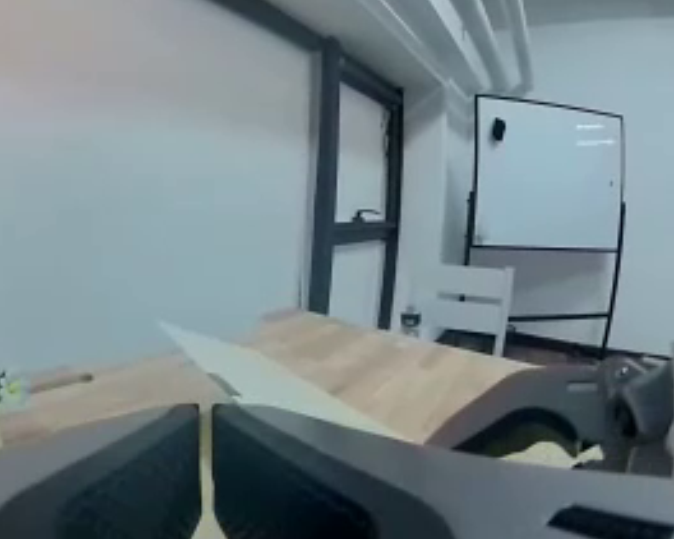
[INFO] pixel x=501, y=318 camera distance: 1.43 metres.
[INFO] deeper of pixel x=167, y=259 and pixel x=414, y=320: Pixel x=414, y=320.
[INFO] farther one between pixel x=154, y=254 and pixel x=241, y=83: Pixel x=241, y=83.
